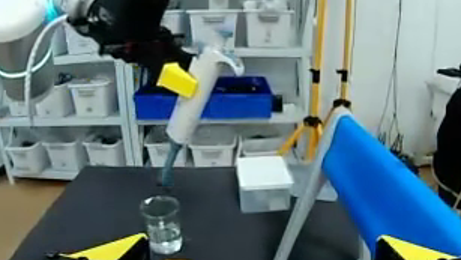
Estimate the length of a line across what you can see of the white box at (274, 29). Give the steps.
Physical size ~ 27.5 cm
Edges: (247, 29), (293, 29)
Size in pixels = 293 - 247 = 46 px
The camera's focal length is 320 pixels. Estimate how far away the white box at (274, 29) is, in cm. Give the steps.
Distance = focal length * physical size / size in pixels = 320 * 27.5 / 46 = 191.3 cm
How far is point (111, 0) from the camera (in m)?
0.32
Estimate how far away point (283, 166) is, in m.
0.68
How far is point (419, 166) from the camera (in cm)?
254.1
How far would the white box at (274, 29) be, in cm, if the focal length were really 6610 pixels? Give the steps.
Distance = focal length * physical size / size in pixels = 6610 * 27.5 / 46 = 3951.6 cm
